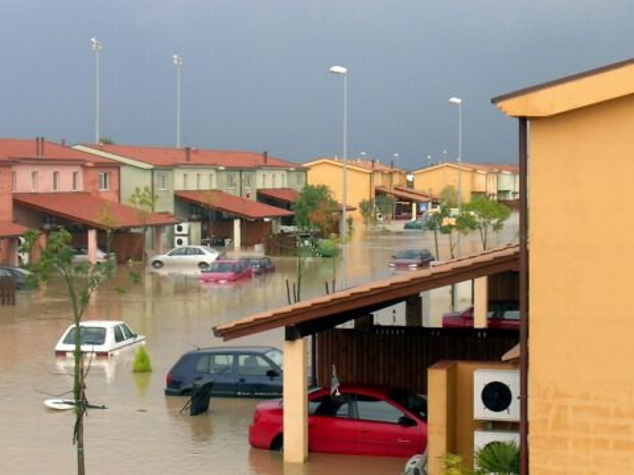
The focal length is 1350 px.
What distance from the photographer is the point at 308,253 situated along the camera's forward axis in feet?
238

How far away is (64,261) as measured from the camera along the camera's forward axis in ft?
56.1

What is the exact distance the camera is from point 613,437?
15.1 meters

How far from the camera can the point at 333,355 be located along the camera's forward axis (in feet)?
78.6

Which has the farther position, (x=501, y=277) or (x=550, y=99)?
(x=501, y=277)

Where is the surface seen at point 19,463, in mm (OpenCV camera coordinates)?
(-4404, 3350, 19823)

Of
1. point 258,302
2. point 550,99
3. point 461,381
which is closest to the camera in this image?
point 550,99

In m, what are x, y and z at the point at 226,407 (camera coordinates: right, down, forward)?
(-1.66, 3.12, 24.74)

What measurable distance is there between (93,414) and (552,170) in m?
11.8

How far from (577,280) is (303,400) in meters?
5.30

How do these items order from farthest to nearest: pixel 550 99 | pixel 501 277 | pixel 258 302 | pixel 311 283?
1. pixel 311 283
2. pixel 258 302
3. pixel 501 277
4. pixel 550 99

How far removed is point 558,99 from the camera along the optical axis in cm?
1485

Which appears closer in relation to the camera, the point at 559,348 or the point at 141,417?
the point at 559,348

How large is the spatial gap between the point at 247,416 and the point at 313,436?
403cm

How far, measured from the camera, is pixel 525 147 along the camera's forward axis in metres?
15.2

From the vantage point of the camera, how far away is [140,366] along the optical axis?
2893 centimetres

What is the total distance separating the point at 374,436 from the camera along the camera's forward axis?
64.7 feet

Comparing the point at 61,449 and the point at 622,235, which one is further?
the point at 61,449

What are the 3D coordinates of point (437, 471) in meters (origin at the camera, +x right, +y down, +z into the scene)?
(1.59, 3.08, 17.73)

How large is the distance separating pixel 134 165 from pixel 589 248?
6035cm

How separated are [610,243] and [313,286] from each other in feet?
126

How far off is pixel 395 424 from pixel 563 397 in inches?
189

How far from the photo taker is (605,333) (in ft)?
49.5
